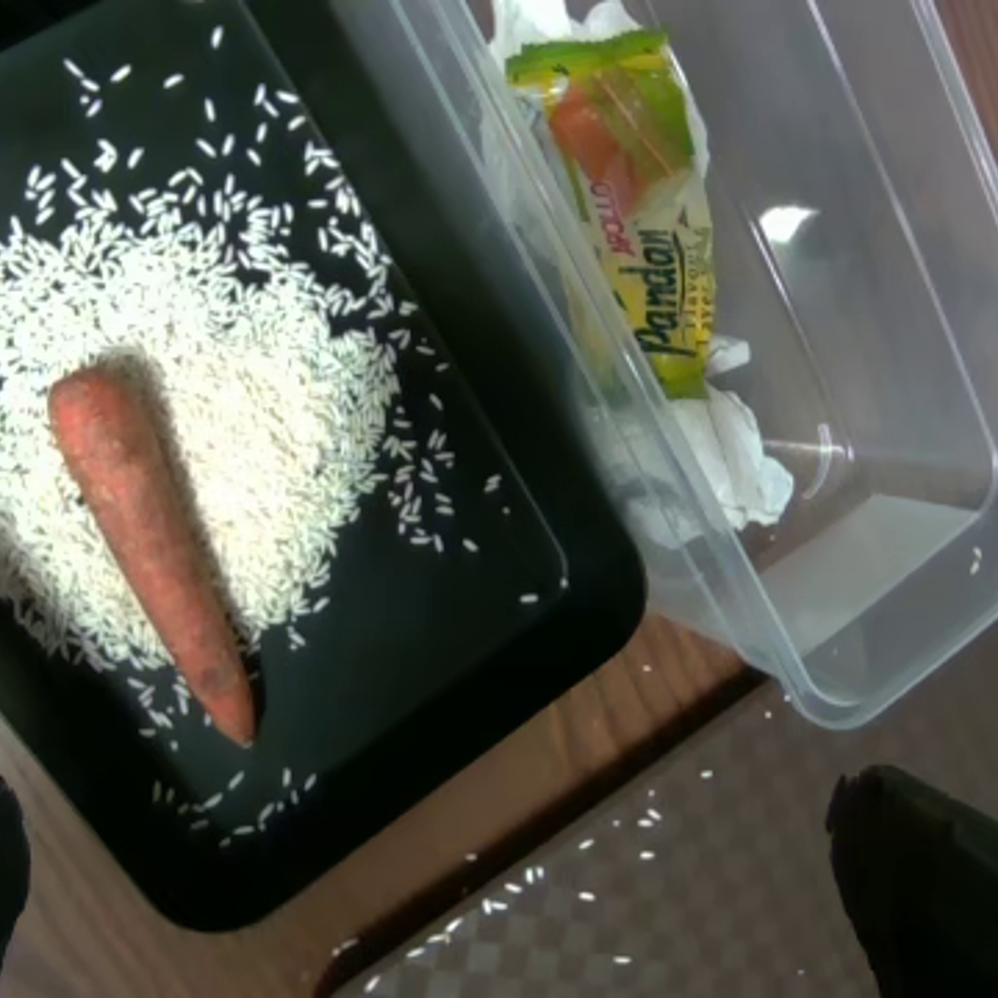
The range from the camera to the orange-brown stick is 268 mm.
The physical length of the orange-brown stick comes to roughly 120 mm.
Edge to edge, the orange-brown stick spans 23 mm.
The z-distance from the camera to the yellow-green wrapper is 288 mm.
